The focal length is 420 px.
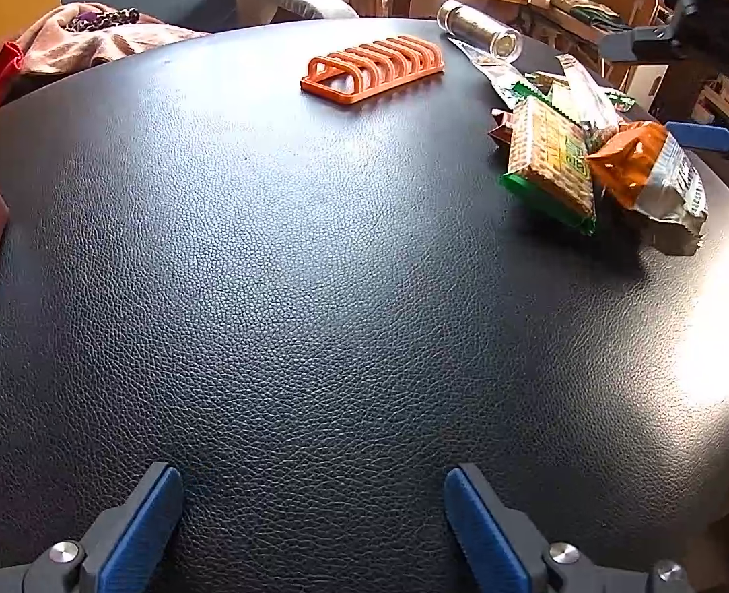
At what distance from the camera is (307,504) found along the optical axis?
4.51 inches

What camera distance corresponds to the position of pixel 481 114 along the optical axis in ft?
0.956

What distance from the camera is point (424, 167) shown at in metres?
0.231

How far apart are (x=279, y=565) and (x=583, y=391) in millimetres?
134

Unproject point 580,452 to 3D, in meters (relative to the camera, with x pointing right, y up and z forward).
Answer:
(0.086, -0.056, 0.137)

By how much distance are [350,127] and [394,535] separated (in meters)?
0.229

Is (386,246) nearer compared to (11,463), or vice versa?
(11,463)

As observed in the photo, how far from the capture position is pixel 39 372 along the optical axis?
12.5 centimetres

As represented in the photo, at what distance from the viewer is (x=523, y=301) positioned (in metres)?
0.177

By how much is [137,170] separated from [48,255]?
73 mm

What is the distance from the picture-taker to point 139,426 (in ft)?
0.397

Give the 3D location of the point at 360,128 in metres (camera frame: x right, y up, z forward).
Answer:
(0.000, 0.108, 0.250)

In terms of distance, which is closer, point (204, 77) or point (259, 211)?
point (259, 211)

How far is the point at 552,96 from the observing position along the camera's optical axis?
0.263 metres

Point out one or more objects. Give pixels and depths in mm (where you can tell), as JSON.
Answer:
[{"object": "orange slotted rack", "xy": [371, 70], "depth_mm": 271}, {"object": "orange-and-silver packet", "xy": [651, 181]}, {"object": "green-edged biscuit packet", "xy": [550, 161], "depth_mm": 198}, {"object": "clear cylindrical jar", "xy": [479, 29]}]

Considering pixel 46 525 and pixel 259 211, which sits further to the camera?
pixel 259 211

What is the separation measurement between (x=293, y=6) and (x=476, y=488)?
2.326ft

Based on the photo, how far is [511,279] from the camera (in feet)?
0.606
